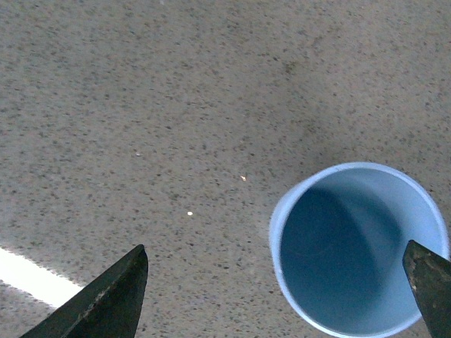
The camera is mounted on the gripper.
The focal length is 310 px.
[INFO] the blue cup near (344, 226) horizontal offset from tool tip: 7 cm right
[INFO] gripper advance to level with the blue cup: 11 cm
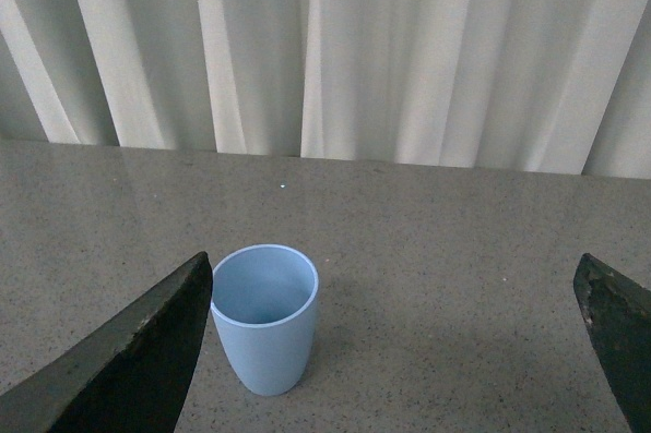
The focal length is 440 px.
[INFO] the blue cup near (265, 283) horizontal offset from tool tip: 8 cm left
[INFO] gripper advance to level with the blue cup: 19 cm
